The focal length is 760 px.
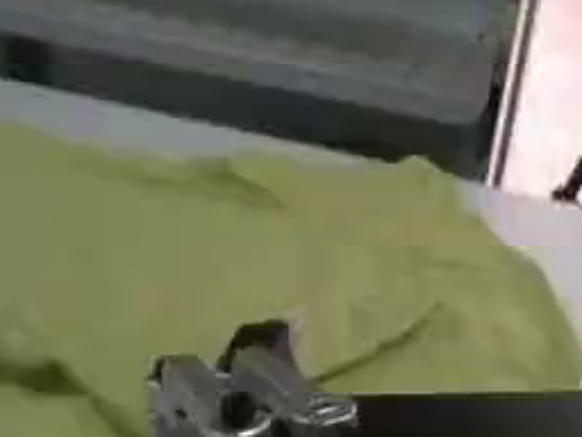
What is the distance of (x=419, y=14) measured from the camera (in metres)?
1.305

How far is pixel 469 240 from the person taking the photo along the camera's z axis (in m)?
0.462

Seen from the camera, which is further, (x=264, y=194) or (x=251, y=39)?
(x=251, y=39)

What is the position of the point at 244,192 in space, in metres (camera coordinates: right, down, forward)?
(-0.028, -0.017, 0.497)

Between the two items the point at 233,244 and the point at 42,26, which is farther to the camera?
the point at 42,26

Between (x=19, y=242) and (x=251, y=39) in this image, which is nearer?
(x=19, y=242)

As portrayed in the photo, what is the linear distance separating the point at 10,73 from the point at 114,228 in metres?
1.214

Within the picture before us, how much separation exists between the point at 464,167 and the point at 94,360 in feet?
3.563

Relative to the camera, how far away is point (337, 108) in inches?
54.27

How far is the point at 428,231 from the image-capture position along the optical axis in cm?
47.3

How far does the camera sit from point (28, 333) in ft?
1.164

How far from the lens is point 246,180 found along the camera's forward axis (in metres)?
0.502

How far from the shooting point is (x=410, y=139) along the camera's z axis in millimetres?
1355

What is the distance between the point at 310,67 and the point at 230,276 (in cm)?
68.7

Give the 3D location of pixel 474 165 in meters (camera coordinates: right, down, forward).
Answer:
(0.330, -0.095, 1.331)

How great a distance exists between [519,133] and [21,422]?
1.239 meters

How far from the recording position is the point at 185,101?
1.486 m
